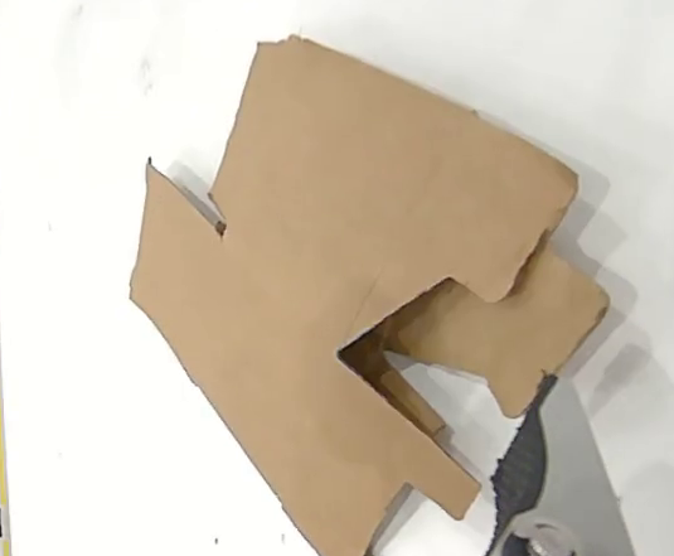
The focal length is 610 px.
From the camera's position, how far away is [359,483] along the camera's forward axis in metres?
0.200

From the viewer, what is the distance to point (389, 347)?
8.08 inches

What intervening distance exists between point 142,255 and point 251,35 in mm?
116

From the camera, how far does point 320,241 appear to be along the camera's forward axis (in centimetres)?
21.7

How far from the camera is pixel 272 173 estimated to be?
0.784 feet

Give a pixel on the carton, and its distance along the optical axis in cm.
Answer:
(354, 267), 20.5 cm

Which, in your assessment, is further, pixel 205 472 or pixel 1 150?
pixel 1 150

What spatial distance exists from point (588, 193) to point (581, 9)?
0.162 ft

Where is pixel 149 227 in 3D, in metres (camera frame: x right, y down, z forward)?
(-0.095, -0.027, 0.303)

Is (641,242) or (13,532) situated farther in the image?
(13,532)

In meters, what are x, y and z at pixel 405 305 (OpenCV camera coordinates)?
(0.021, 0.009, 0.195)

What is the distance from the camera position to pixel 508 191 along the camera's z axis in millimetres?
166

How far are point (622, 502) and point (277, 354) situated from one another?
12.3cm

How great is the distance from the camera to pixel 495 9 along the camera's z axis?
0.198 meters

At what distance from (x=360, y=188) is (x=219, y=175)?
0.084 meters

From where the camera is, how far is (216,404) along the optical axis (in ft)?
0.854

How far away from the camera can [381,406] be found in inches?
7.60

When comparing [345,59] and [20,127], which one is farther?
[20,127]
